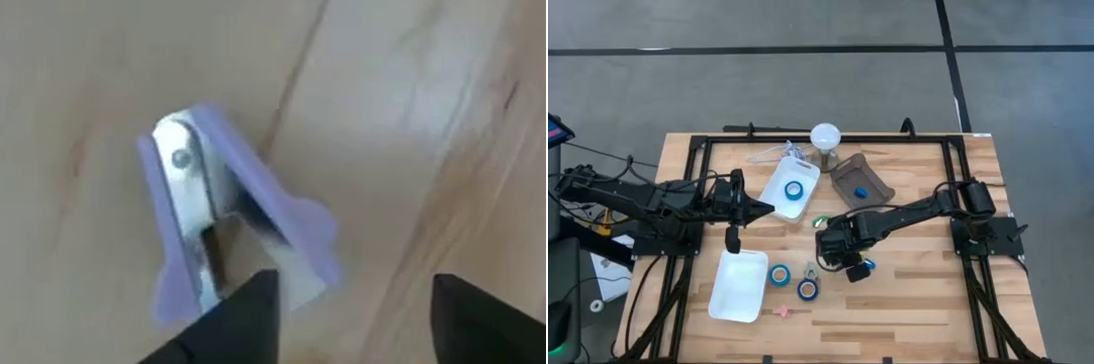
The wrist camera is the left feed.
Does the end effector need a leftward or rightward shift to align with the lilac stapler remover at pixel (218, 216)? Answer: left
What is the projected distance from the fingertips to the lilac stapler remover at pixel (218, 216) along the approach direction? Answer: approx. 3.3 cm
